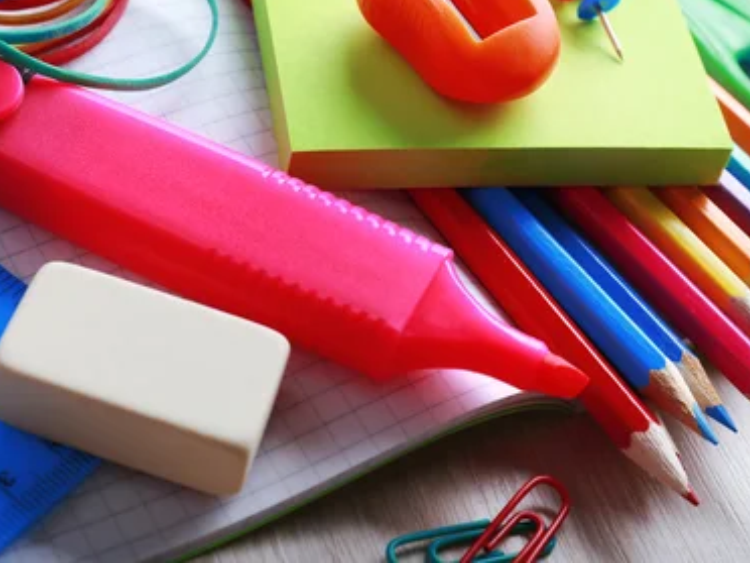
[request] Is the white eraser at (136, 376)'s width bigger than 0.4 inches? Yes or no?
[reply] yes
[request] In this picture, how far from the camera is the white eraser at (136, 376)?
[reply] Relative to the camera, the white eraser at (136, 376) sits at a depth of 10 inches.
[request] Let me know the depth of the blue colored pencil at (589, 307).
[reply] In this image, the depth of the blue colored pencil at (589, 307) is roughly 11 inches.
